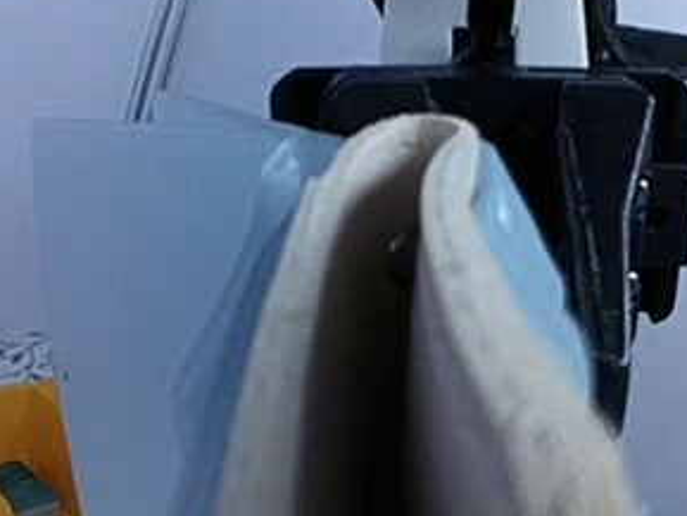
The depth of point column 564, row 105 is 15.4 cm.
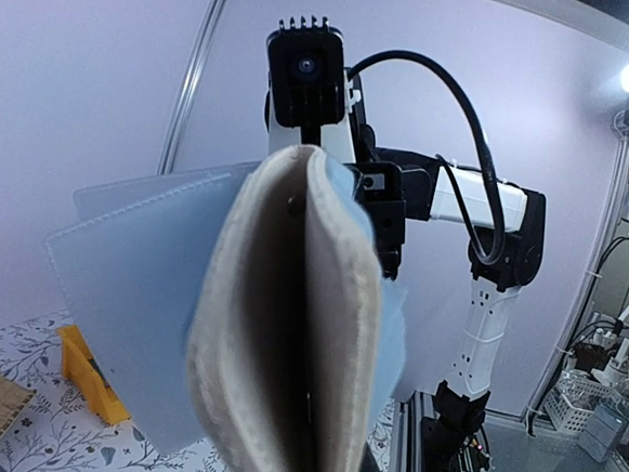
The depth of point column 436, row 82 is 71.3 cm.
